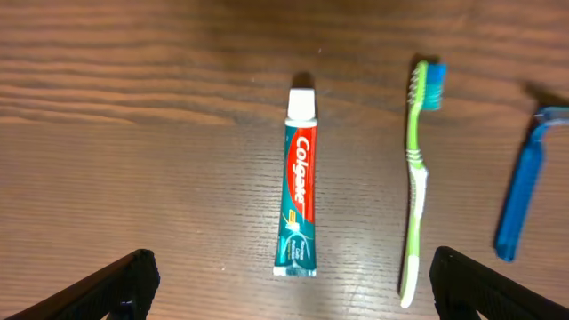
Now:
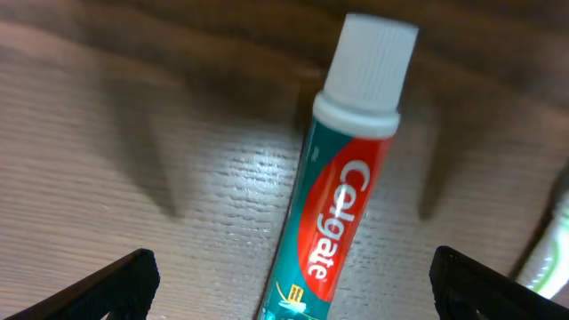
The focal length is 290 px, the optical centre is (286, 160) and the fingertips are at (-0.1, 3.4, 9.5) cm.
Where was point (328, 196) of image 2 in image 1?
[294, 155]
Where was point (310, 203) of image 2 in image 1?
[289, 160]
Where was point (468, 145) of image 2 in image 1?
[354, 132]
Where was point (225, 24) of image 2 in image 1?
[250, 98]
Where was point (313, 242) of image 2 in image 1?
[293, 180]
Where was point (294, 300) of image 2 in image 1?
[292, 221]
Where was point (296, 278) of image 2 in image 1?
[290, 204]
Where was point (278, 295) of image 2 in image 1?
[284, 221]
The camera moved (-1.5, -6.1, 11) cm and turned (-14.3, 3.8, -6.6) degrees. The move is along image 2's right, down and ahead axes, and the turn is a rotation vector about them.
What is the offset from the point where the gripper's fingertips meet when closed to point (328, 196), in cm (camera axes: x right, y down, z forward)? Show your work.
Match in image 1: (294, 155)
Lens distortion: small
With the camera's turn undone = (294, 155) rotated by (14.3, -3.8, 6.6) degrees = (279, 81)
Shift in y = 81 − 196 = -115 px
Pixels from centre = 81 − 160 = -79 px
Depth = (focal length × move down − pixels from centre × move ahead) ÷ shift = (290 × (-6.1) − (-79) × 11) ÷ (-115) = (-1769 − (-869)) ÷ (-115) = -900 ÷ (-115) = 7.8 cm
Right of the camera = (x − centre x) × depth ÷ focal length = (328 − 286) × 7.8 ÷ 290 = 1.1 cm
Down from the camera = (y − centre y) × depth ÷ focal length = (196 − 160) × 7.8 ÷ 290 = 1.0 cm
From the fingertips = (right, down, depth) − fingertips = (1.1, 1.0, 7.8) − (-0.1, 3.4, 9.5) = (1.2, -2.4, -1.7) cm
Between the fingers? no
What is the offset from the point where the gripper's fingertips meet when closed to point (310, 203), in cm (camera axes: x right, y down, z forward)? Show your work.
Match in image 1: (289, 160)
Lens distortion: small
With the camera's turn undone = (289, 160) rotated by (14.3, -3.8, 6.6) degrees = (274, 85)
Shift in y = 85 − 203 = -118 px
Pixels from centre = 85 − 160 = -75 px
Depth = (focal length × move down − pixels from centre × move ahead) ÷ shift = (290 × (-6.1) − (-75) × 11) ÷ (-118) = (-1769 − (-825)) ÷ (-118) = -944 ÷ (-118) = 8.0 cm
Right of the camera = (x − centre x) × depth ÷ focal length = (310 − 286) × 8.0 ÷ 290 = 0.7 cm
Down from the camera = (y − centre y) × depth ÷ focal length = (203 − 160) × 8.0 ÷ 290 = 1.2 cm
From the fingertips = (right, down, depth) − fingertips = (0.7, 1.2, 8.0) − (-0.1, 3.4, 9.5) = (0.8, -2.2, -1.5) cm
Between the fingers? no
